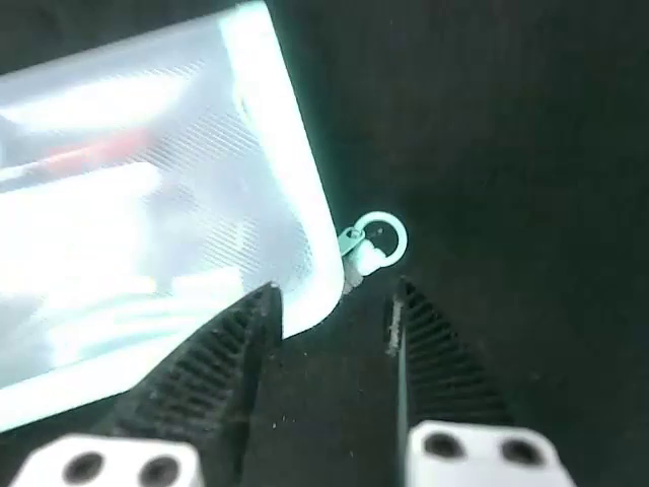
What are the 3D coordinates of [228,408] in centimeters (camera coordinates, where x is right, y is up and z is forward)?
(-1.7, -3.2, 8.7)

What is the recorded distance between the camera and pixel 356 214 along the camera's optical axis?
200mm

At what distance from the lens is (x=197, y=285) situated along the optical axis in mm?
192

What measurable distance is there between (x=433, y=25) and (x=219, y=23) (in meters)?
0.088

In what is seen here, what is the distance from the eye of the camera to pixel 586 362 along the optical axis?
0.214 meters

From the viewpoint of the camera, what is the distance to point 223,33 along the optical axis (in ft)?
0.603

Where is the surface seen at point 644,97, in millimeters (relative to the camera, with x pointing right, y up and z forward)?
(143, 61, 202)

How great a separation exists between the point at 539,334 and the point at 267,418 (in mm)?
130

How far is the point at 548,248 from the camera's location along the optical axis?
8.14 inches

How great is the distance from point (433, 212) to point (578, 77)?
8.5cm

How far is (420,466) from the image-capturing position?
7.5cm

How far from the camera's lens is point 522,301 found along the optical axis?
8.21 inches

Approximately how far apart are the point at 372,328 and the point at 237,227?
0.076 m

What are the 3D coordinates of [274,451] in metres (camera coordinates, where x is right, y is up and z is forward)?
(-0.020, -0.098, 0.211)

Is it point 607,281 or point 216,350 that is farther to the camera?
point 607,281

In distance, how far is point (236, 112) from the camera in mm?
186

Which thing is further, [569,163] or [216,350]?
[569,163]

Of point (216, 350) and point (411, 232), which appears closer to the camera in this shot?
point (216, 350)

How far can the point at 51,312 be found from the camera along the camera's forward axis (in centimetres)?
19.3

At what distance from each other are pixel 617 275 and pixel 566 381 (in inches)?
2.13

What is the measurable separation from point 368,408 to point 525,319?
0.082m
